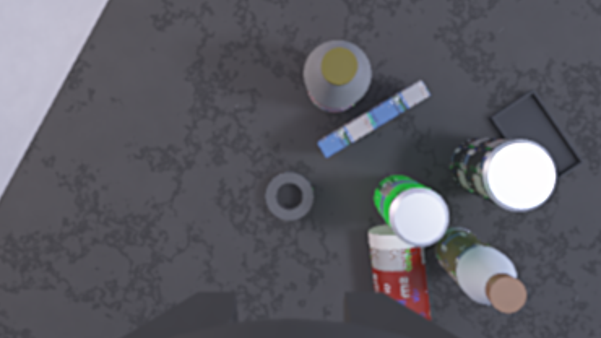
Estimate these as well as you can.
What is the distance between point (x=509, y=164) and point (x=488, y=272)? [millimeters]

about 98 millimeters

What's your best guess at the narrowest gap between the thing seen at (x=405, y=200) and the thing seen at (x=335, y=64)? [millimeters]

about 93 millimeters

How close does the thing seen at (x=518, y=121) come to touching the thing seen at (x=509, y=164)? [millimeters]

about 7 millimeters

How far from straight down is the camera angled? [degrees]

about 5 degrees

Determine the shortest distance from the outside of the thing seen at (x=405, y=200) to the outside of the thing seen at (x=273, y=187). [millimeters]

about 72 millimeters

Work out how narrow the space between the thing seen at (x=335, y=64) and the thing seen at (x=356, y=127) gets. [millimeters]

about 15 millimeters

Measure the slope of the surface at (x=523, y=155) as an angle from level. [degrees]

about 0 degrees

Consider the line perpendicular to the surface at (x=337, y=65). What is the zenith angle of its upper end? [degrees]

about 0 degrees

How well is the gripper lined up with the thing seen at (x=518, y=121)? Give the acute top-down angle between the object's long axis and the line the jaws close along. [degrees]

about 56 degrees

